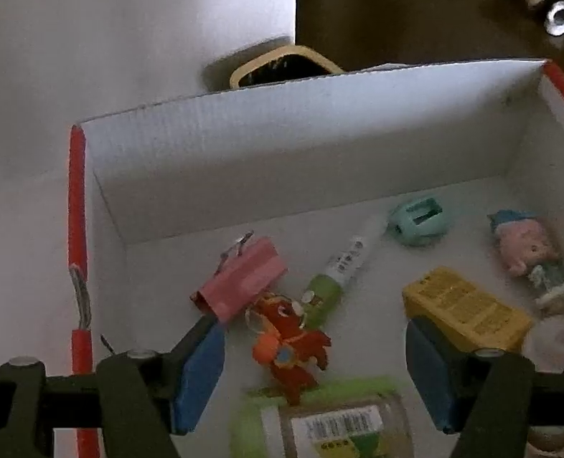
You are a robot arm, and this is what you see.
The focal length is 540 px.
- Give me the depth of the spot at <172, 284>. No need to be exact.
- Estimated at 31 centimetres.
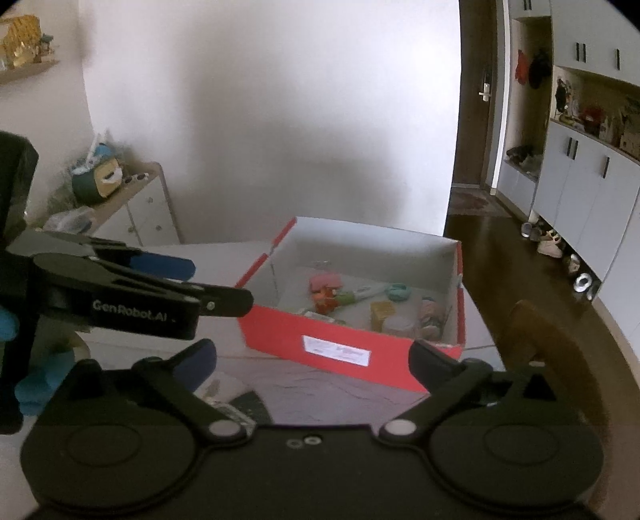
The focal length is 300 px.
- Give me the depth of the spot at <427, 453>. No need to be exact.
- Estimated at 5 centimetres.
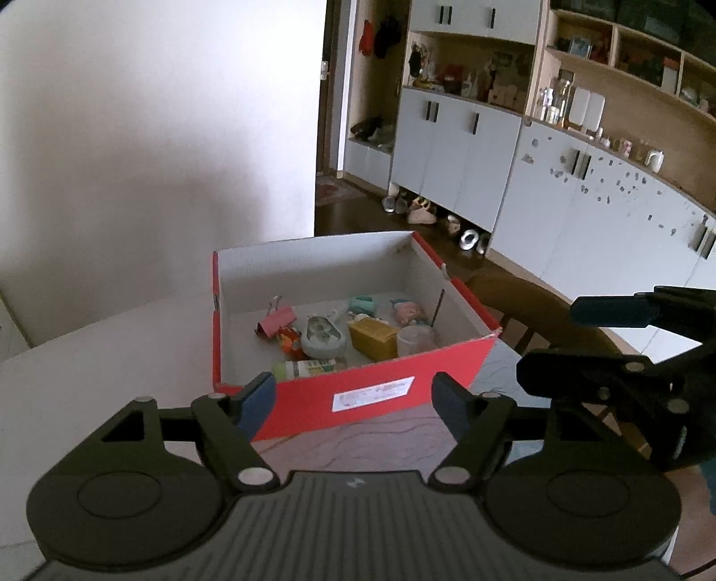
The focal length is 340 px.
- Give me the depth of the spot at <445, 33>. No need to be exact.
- Estimated at 161 centimetres.
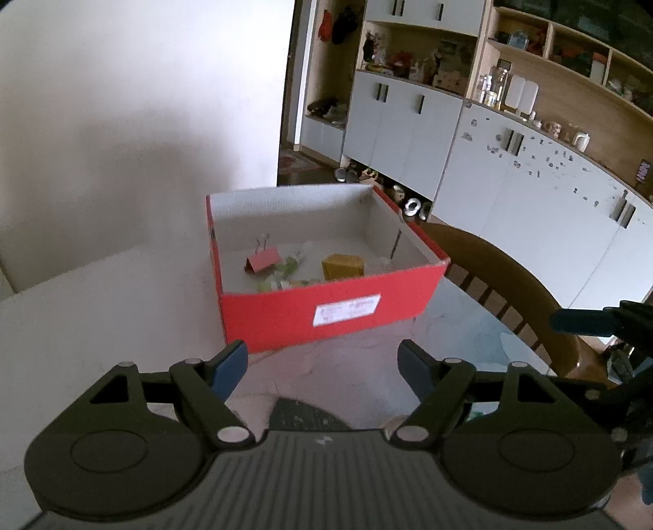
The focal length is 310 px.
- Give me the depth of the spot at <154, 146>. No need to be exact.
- Estimated at 88 centimetres.
